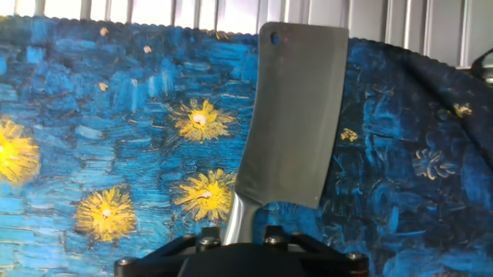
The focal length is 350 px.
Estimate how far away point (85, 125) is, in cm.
31.4
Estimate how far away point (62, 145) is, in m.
0.312
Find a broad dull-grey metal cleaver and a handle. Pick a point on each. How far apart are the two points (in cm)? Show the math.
Broad dull-grey metal cleaver: pixel (283, 169), depth ≈ 32.4 cm
Handle: pixel (245, 206), depth ≈ 31.2 cm
Offset across the image ≈ 4.7 cm
Depth offset = 32.4 - 31.2 = 1.2 cm
Straight-line distance = √(offset across the image² + depth offset²) = √(4.7² + 1.2²) = 4.9 cm
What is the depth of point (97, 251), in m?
0.312
